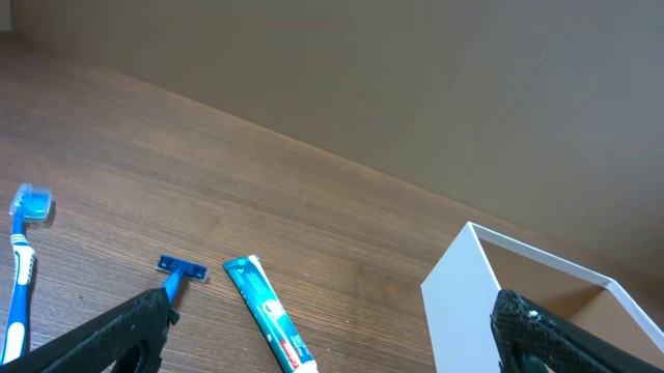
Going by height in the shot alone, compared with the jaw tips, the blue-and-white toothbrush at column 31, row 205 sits higher.
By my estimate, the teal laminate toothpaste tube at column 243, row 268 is 12.1in from the camera.
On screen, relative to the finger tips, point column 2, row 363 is lower.
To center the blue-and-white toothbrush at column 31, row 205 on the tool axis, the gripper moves 9.9in to the left and 2.5in down.
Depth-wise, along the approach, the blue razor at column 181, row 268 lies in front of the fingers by 5.8in.
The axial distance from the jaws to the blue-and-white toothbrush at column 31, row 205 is 6.7in.
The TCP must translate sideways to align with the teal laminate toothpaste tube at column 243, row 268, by 3.2in to the left.
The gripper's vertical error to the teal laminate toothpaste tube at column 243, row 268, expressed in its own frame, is 5.1in down.
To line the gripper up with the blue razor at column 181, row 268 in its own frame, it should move 4.9in to the left and 4.4in down.
